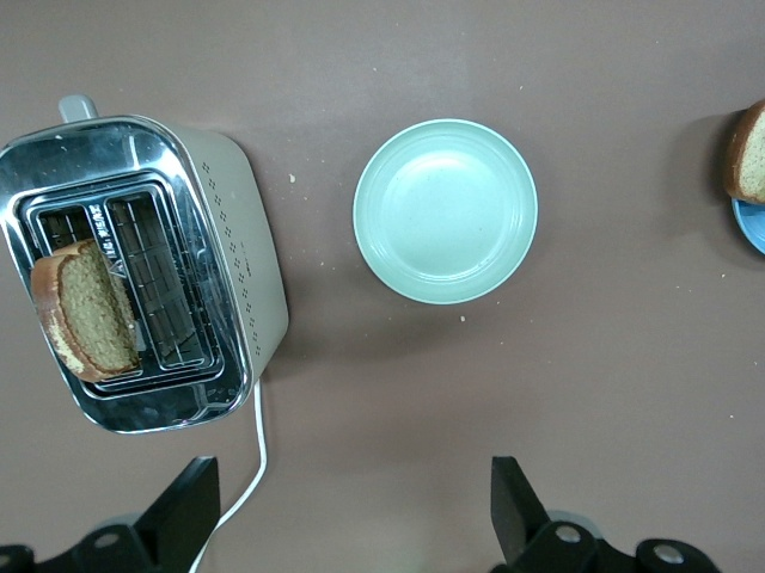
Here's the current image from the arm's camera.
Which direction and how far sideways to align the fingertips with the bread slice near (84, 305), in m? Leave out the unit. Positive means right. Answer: -0.212
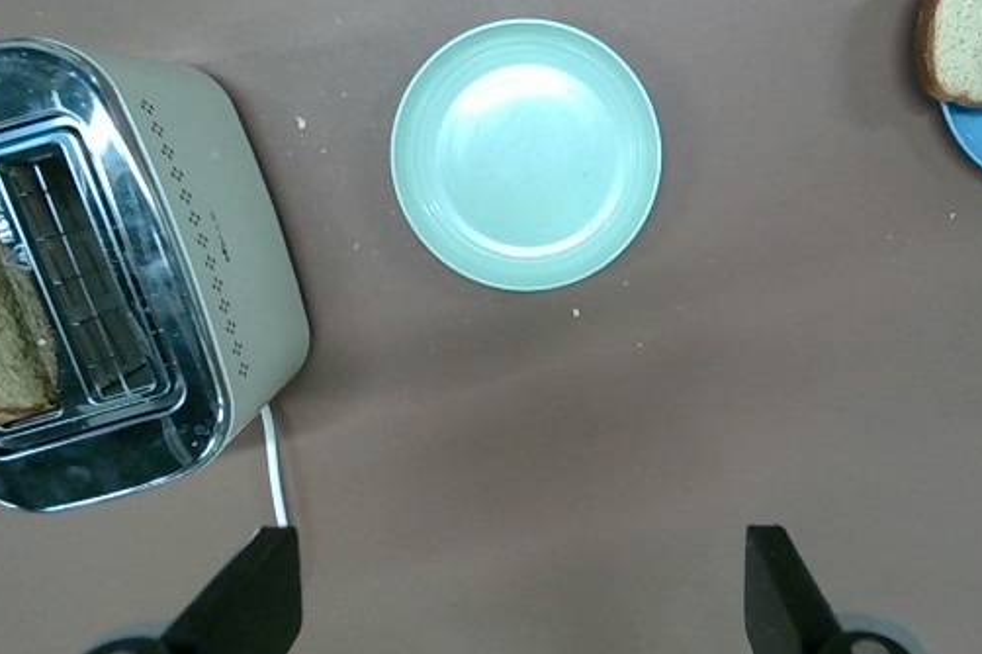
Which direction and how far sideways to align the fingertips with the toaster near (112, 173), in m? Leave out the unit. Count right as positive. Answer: -0.230
